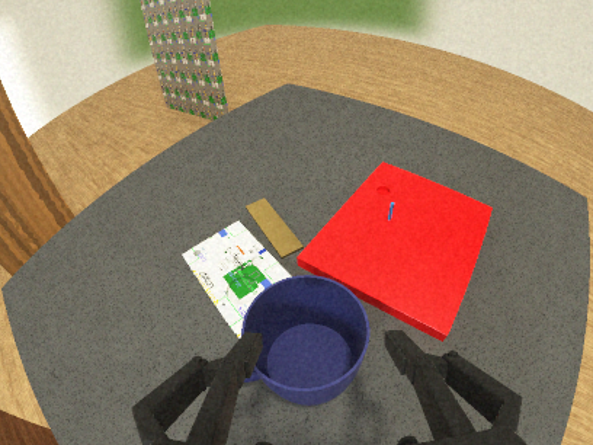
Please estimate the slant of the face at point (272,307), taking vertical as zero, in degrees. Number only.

2

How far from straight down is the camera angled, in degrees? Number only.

45

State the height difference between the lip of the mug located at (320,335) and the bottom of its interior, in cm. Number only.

7.4

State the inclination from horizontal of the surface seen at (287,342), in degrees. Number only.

1

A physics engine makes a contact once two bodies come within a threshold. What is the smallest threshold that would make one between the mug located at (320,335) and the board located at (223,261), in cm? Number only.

1.3

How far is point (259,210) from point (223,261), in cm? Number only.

9.6

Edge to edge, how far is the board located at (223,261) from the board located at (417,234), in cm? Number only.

1.8

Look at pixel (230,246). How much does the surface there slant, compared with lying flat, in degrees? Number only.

0

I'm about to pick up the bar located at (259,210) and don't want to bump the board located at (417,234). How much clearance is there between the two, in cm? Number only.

0.9

